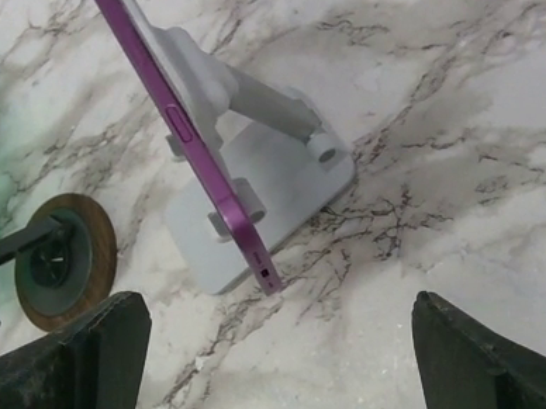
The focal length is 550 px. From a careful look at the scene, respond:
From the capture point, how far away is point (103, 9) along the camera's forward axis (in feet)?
0.75

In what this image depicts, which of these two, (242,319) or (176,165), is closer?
(242,319)

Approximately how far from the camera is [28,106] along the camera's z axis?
428mm

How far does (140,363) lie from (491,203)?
0.17m

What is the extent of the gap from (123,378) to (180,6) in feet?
0.95

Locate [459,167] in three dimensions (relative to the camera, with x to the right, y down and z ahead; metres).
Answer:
(0.086, -0.017, 0.251)

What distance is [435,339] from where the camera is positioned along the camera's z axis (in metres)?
0.12

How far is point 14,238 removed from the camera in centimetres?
34.0

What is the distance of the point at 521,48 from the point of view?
0.809 feet

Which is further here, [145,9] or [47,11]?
[47,11]

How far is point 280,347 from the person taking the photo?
0.28 meters

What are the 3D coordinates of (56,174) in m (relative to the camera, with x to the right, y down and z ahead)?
(-0.152, -0.020, 0.397)

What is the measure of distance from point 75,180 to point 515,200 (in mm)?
284

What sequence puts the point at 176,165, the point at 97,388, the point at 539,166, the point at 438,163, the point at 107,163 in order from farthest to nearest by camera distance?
the point at 107,163
the point at 176,165
the point at 438,163
the point at 539,166
the point at 97,388

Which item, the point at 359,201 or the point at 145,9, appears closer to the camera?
the point at 359,201

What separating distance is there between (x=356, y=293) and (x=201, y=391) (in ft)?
0.35

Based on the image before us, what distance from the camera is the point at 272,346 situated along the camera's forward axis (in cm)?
28.4

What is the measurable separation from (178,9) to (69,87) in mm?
104

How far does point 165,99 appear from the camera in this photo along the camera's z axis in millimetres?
203

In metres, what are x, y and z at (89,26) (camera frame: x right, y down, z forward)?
(-0.131, -0.128, 0.408)

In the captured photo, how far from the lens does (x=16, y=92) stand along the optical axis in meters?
0.44

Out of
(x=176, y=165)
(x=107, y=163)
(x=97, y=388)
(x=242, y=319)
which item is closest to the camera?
(x=97, y=388)

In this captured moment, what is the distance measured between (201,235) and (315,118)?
9.8cm
